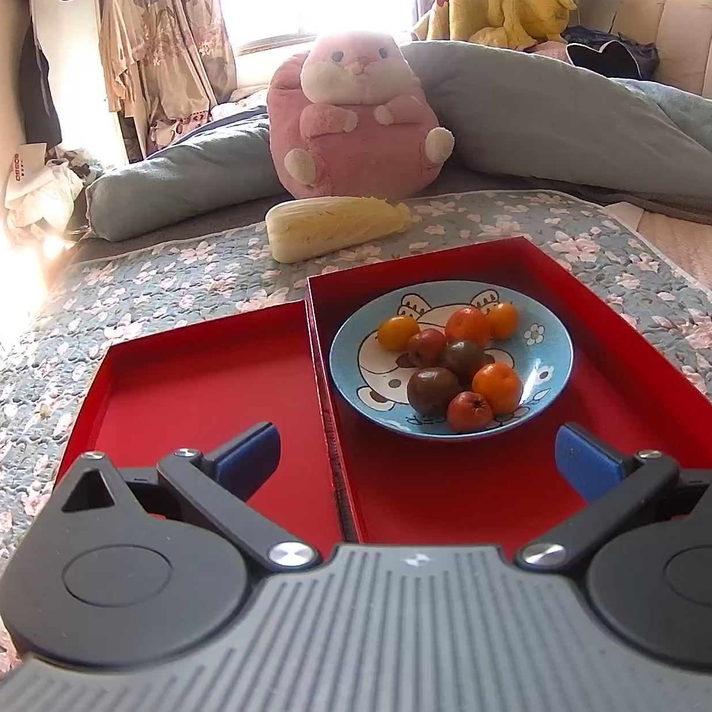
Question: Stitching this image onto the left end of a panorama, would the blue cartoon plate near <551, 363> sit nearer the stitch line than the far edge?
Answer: Yes

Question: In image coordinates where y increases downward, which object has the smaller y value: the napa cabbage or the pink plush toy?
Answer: The pink plush toy

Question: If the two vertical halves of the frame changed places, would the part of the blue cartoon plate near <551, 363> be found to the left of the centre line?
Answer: Yes

